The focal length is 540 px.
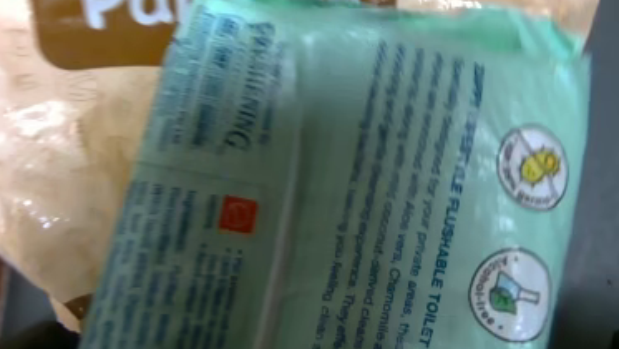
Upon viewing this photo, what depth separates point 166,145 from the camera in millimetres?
81

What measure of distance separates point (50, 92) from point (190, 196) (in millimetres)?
39

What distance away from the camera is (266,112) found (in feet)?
0.264

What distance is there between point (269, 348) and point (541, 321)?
0.129 ft

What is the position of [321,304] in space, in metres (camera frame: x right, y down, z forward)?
(0.002, 0.019, 0.077)

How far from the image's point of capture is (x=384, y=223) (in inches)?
3.07

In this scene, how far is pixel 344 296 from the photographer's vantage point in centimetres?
7.7

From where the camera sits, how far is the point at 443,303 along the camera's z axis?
7.6 cm

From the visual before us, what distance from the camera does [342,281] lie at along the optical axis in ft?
0.255

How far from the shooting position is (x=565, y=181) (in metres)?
0.078

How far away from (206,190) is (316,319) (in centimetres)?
2.4

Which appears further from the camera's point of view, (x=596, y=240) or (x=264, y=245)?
(x=596, y=240)

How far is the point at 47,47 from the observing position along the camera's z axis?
3.92 inches

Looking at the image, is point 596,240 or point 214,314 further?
point 596,240

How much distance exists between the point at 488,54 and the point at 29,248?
0.275 feet

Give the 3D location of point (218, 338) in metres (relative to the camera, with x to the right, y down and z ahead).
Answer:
(-0.013, 0.023, 0.078)

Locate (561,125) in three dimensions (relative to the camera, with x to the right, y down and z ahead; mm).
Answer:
(38, -7, 79)

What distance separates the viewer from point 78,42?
99 millimetres

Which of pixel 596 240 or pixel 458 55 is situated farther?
pixel 596 240

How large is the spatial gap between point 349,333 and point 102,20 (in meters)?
0.070
